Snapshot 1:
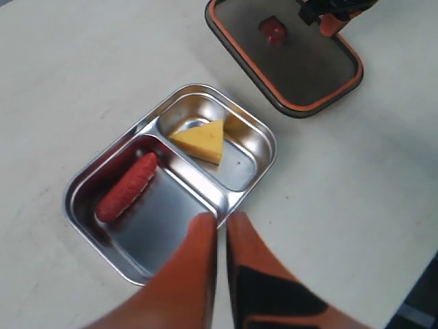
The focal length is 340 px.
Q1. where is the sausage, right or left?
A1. left

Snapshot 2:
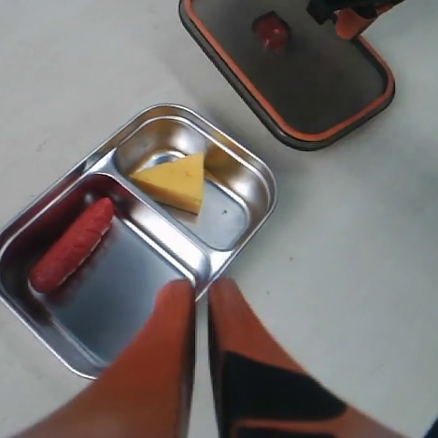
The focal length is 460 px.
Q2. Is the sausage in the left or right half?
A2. left

